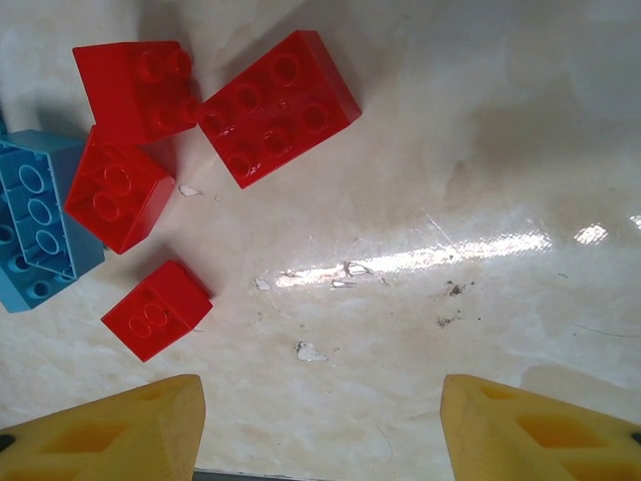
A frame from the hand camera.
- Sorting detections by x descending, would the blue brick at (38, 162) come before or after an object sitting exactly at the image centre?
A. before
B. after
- B
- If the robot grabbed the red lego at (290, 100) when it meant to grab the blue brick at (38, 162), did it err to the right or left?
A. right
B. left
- A
